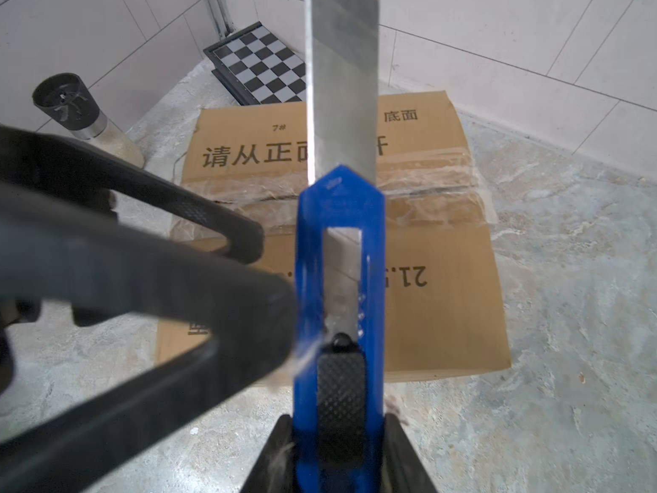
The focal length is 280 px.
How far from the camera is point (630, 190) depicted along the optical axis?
1.372ft

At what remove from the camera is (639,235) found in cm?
38.6

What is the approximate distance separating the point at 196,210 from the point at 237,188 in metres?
0.10

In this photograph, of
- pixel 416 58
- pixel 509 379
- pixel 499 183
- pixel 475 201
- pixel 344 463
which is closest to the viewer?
pixel 344 463

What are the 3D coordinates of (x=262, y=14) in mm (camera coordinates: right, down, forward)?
(-135, -440, 620)

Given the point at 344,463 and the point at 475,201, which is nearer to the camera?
the point at 344,463

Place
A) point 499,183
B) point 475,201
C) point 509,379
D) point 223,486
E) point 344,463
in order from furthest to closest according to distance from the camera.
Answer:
point 499,183 > point 509,379 > point 223,486 > point 475,201 > point 344,463

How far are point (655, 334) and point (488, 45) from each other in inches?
16.43

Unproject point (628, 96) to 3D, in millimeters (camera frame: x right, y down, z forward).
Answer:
(400, -185, 393)

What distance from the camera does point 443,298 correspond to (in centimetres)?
17.2

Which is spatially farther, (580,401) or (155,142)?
(155,142)

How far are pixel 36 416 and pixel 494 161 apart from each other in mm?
697

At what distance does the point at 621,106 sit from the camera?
0.41 m

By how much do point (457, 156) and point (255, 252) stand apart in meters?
0.17

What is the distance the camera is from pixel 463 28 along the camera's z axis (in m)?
0.45

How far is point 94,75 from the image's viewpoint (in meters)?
0.53

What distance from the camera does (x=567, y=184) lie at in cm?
42.9

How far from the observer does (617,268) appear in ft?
1.20

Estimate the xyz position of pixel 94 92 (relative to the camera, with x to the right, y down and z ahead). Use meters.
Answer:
(-0.416, -0.255, 0.534)

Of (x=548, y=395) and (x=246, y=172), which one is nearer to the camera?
(x=246, y=172)

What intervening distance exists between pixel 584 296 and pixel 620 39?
0.29 m

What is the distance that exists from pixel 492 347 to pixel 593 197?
401 millimetres

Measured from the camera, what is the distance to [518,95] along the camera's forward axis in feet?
1.52
